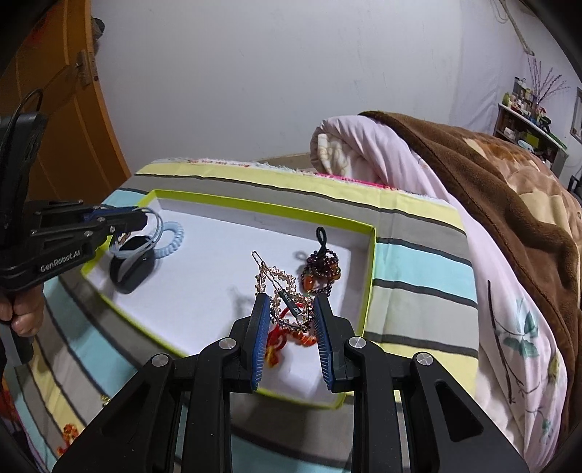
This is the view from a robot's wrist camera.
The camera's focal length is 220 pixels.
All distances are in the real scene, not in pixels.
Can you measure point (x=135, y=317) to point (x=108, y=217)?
98 mm.

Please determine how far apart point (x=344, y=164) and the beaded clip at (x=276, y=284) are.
419 mm.

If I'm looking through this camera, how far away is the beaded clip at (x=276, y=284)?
143 mm.

